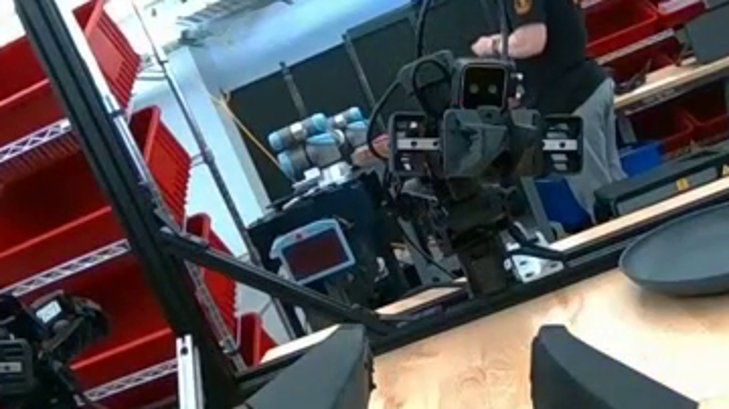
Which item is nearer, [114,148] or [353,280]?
[114,148]

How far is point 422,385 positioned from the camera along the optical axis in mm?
643

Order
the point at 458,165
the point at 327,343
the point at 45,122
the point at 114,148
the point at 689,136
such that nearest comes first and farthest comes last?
the point at 327,343 < the point at 458,165 < the point at 114,148 < the point at 45,122 < the point at 689,136

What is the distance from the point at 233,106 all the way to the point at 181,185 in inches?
111.97

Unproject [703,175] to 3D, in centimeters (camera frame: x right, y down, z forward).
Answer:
(120.1, -10.3, 226.1)

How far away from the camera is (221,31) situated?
4934 millimetres

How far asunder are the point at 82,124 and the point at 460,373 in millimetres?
496

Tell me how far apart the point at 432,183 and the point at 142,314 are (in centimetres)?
132.4

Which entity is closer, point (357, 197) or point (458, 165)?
point (458, 165)

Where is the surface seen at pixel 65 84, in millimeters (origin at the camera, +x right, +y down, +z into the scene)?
(-329, -132, 737)

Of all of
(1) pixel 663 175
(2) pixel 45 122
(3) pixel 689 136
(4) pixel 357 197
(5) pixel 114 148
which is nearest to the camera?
(5) pixel 114 148

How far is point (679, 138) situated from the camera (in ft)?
11.602

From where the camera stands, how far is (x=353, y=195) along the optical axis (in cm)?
282.5

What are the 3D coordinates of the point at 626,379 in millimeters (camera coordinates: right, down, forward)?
(34, 22, 81)

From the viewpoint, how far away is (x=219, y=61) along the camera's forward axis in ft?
16.193

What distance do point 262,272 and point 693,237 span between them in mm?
486

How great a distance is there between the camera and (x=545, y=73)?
237.1cm

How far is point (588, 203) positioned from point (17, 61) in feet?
6.431

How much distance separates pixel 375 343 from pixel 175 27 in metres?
4.572

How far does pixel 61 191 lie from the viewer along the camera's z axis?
1.568 m

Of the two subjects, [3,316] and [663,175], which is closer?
[3,316]

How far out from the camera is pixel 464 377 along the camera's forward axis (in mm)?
623

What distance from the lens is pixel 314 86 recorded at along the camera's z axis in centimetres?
461.9
